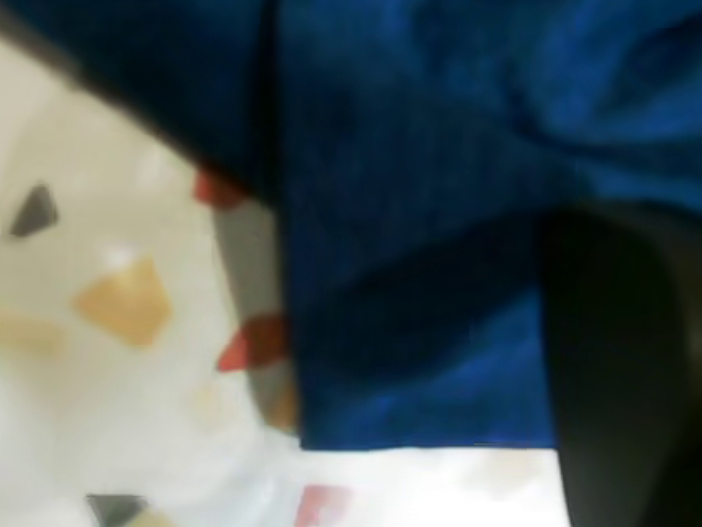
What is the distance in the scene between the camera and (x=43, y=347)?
0.119m

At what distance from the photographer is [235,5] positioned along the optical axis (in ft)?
0.389

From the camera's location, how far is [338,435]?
5.12 inches

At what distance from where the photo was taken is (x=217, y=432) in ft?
0.422

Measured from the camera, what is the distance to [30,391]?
118 millimetres

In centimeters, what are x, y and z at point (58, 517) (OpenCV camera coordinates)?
(-4.1, 3.6, 12.1)

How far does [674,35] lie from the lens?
0.144 m

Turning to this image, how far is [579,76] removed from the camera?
13.7 cm

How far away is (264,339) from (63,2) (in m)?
0.054

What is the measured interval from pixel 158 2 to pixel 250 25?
1.2 cm

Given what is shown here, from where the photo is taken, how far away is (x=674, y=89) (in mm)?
140

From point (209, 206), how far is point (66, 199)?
2.0cm

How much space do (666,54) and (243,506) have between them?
0.309 feet

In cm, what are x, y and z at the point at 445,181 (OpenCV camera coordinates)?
(1.3, -1.1, 12.5)

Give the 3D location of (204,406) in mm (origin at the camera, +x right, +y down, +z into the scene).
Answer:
(-22, 21, 128)

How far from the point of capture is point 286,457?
13.3 centimetres

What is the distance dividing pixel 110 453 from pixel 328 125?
5.5 cm
